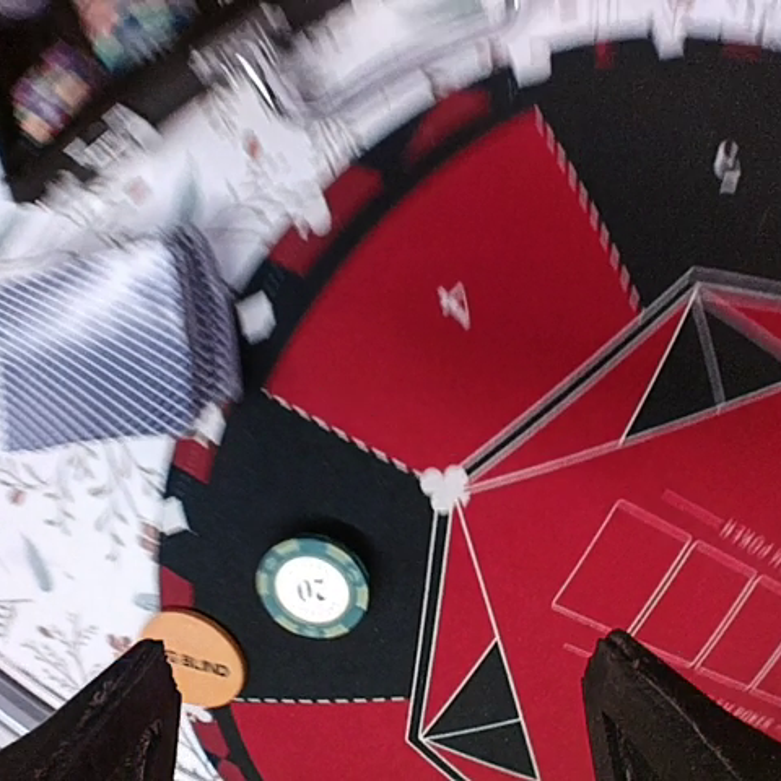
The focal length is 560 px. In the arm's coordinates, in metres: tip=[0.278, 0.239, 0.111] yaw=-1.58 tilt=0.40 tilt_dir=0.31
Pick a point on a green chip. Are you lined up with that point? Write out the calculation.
Green chip: pixel (311, 584)
Where the gripper would land: (416, 520)
Gap right in the image ≈ -0.036 m
Gap up in the image ≈ -0.022 m
Image right, in the arm's axes = (cos(yaw), sin(yaw)) = (cos(-1.58), sin(-1.58)) = (-0.009, -1.000)
Image up, in the arm's axes = (-sin(yaw), cos(yaw)) = (1.000, -0.009)
Move = gap right * image right + gap up * image up = -0.036 * (-0.009, -1.000) + (-0.022) * (1.000, -0.009) = (-0.022, 0.036) m
New position = tip + move = (0.278, 0.239) + (-0.022, 0.036) = (0.256, 0.275) m
Length of the move = sqrt((-0.022)^2 + 0.036^2) = 0.042 m
Lined up (within 0.02 m)? 0.042 >= 0.02, so no
